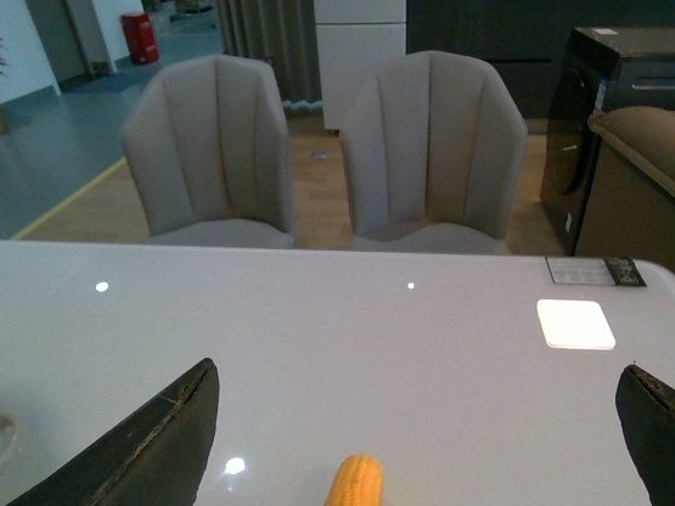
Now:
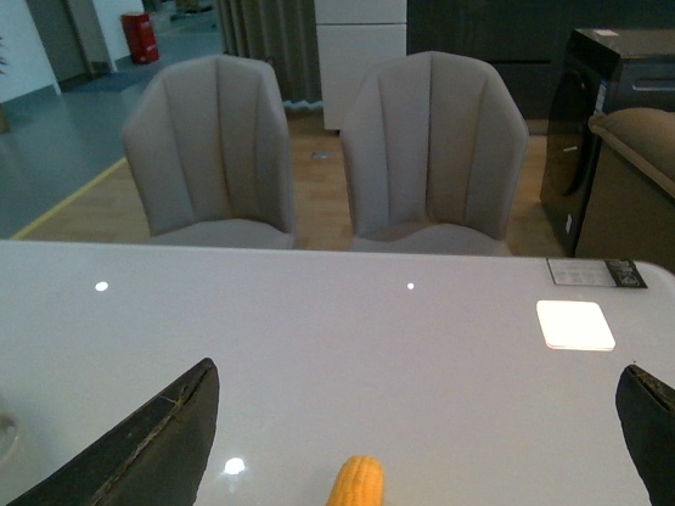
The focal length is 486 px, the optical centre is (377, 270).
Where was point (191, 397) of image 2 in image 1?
on the gripper
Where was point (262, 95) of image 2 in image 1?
[261, 95]
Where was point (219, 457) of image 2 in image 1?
[219, 457]
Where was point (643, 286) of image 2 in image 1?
[643, 285]
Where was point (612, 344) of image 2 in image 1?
[612, 343]
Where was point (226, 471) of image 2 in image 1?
[227, 471]
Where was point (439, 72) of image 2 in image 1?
[438, 71]
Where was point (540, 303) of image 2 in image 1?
[540, 302]
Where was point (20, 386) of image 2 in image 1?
[19, 386]
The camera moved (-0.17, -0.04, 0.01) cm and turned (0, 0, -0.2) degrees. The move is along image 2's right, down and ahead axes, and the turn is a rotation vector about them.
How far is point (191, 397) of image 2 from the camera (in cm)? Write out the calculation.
Match in image 1: it moves with the camera, so can't triangulate
Depth ~ 8.6 cm
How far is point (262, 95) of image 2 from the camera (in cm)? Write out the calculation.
Match in image 1: (261, 95)
Lens distortion: small
Corrected for the turn = (261, 95) rotated by (0, 0, 0.2) degrees = (262, 95)
Disparity in x = 262 - 262 = 0 px, too small to triangulate
Depth ~ 118.1 cm
